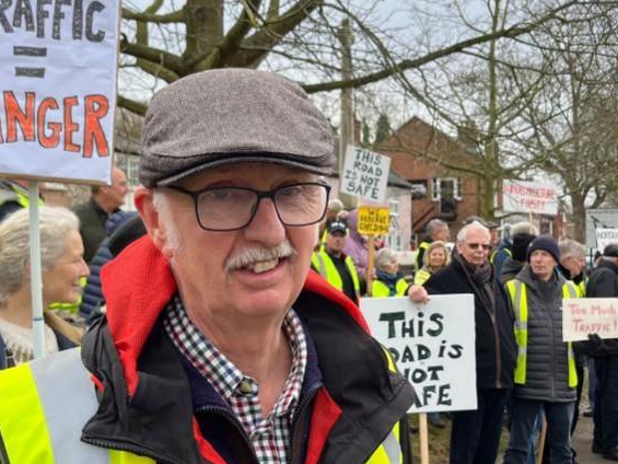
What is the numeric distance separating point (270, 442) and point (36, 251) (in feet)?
6.05

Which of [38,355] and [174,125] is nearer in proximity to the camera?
[174,125]

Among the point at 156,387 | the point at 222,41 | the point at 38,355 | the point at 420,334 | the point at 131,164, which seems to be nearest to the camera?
the point at 156,387

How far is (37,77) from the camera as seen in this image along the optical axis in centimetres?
335

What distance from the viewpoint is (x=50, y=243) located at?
331cm

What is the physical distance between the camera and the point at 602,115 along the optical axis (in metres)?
12.4

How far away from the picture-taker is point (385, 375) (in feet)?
5.51

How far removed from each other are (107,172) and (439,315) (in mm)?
3023

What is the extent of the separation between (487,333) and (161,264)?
15.9 feet

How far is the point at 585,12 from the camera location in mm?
7654

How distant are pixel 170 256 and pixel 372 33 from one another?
623 centimetres

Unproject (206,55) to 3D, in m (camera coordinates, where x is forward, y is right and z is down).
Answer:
(7.78, -0.98, -1.69)

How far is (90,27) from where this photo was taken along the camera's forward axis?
3.43 meters

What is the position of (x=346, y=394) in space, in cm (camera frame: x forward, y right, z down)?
(162, 7, 32)

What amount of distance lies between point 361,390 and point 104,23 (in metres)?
2.39

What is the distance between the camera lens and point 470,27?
881cm

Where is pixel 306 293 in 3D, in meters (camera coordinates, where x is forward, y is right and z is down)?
(1.80, 0.00, 0.14)

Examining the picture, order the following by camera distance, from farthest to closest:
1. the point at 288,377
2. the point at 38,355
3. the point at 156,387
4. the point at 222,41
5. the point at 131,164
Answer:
the point at 131,164, the point at 222,41, the point at 38,355, the point at 288,377, the point at 156,387

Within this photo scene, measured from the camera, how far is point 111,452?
4.31 ft

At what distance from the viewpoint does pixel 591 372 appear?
29.0ft

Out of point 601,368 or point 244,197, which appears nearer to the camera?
point 244,197

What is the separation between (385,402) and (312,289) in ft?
0.98

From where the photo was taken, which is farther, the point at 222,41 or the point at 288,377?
the point at 222,41
